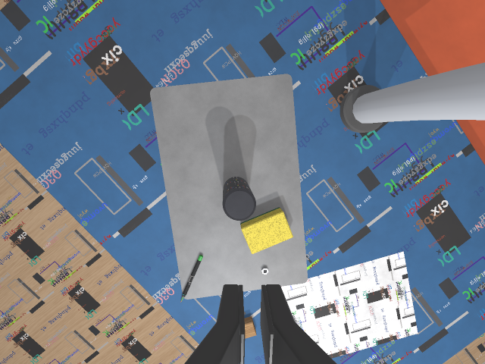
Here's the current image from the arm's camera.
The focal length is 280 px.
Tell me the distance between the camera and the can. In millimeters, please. 431 millimetres
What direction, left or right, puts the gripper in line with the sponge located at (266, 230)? Right
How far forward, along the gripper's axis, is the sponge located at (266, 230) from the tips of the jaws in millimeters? 381 millimetres
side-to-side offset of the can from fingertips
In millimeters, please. Left: 3 millimetres
